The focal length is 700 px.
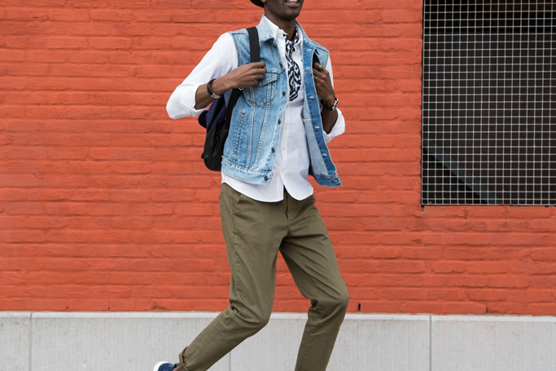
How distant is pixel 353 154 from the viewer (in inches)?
173

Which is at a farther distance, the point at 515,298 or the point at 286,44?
the point at 515,298

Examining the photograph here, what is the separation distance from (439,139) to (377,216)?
68 centimetres

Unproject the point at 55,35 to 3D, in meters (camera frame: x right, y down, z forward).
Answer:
(-1.40, -0.94, 4.43)

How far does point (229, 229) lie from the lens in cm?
330

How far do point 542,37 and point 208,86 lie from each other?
8.36ft

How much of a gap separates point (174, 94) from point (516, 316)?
2.56 meters

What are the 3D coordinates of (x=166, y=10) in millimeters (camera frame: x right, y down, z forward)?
(-697, -1093, 4421)

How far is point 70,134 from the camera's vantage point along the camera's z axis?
174 inches

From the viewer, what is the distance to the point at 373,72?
4.41m

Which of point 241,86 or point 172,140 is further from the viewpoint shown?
point 172,140

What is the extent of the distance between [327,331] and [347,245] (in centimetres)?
107

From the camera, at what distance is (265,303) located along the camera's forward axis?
3.25 meters

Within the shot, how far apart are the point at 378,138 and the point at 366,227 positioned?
1.83ft

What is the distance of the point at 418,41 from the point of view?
14.5 feet

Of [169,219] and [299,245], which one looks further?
[169,219]

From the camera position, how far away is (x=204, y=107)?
3.16 metres

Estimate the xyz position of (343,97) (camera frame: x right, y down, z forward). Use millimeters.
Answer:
(411, -547, 4404)

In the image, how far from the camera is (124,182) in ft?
14.5

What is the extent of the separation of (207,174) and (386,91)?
123 cm

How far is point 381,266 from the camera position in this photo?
4.36 metres
